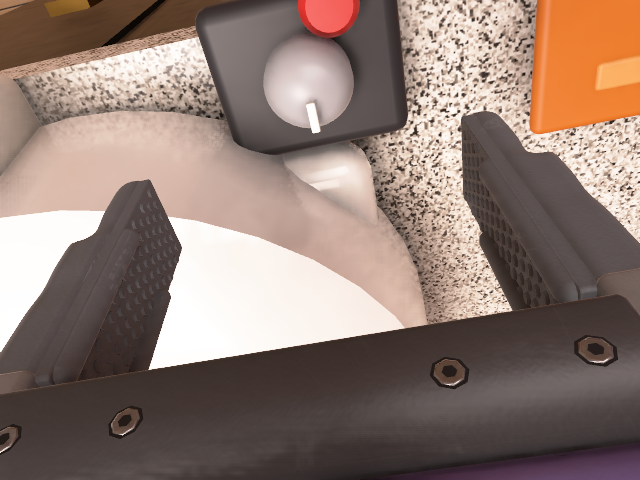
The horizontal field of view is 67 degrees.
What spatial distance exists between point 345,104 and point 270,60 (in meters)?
0.050

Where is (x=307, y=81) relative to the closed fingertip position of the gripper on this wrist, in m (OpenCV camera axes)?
(-0.004, -0.071, 0.114)

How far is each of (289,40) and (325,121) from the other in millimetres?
49

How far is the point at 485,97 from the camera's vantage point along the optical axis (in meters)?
0.345

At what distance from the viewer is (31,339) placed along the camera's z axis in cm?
9.7

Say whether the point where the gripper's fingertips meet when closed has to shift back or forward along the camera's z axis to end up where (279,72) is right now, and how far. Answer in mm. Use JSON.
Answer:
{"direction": "forward", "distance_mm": 116}

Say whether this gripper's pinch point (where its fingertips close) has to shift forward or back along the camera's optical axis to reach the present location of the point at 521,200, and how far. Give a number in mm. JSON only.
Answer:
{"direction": "back", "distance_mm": 50}

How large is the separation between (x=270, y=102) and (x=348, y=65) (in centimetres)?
5.0

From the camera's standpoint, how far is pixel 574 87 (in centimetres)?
29.3

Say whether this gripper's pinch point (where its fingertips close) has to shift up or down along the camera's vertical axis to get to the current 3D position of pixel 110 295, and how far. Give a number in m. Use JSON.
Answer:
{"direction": "down", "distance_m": 0.029}

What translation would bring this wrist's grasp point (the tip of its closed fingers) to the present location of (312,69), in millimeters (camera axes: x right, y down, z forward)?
(-1, -77, 111)

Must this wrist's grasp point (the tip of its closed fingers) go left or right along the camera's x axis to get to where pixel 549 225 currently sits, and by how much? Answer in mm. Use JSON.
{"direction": "right", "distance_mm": 48}

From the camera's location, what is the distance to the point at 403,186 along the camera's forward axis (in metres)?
0.386

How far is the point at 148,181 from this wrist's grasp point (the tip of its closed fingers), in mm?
50

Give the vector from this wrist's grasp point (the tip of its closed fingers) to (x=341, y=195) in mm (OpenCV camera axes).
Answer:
(18, -14, 179)

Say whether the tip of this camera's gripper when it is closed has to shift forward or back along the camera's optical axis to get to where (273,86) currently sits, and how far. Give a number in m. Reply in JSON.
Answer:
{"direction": "forward", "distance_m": 0.121}

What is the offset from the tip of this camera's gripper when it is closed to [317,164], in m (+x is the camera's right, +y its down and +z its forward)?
(0.001, -0.034, 0.174)

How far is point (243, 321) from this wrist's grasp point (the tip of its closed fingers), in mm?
132

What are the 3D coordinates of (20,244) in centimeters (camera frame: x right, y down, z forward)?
(-15.6, 0.2, 25.0)

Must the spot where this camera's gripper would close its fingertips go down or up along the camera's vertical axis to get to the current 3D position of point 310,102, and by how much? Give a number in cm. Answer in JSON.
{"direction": "up", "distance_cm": 6.0}
